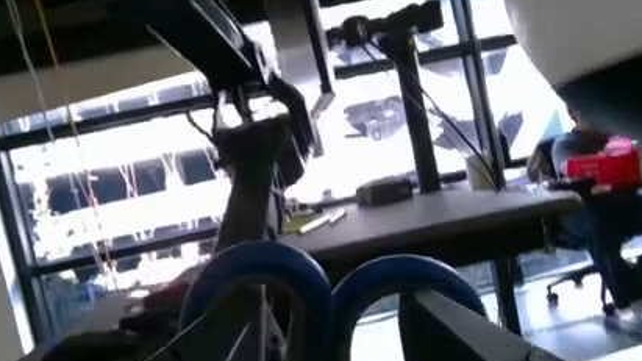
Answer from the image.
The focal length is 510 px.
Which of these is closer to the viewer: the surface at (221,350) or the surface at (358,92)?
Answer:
In the comparison between the surface at (221,350) and the surface at (358,92), the closer to the camera is the surface at (221,350).
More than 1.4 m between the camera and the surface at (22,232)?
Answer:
Yes
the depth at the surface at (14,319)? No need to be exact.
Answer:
From where the picture was taken, the surface at (14,319) is about 2.7 m away.
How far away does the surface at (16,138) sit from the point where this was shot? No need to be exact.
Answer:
The distance from the camera to the surface at (16,138) is 2.9 m.
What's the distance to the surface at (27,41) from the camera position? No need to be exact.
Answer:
The distance between the lens and the surface at (27,41) is 2.9 m.
